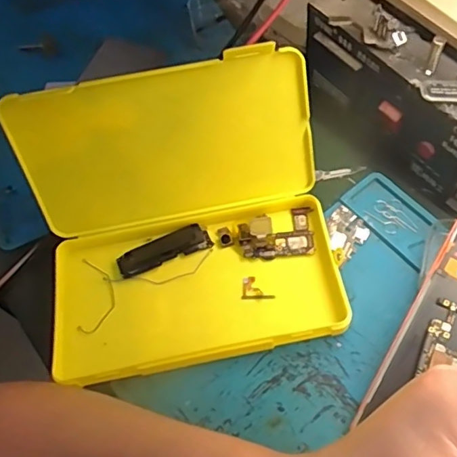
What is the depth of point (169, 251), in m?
0.371
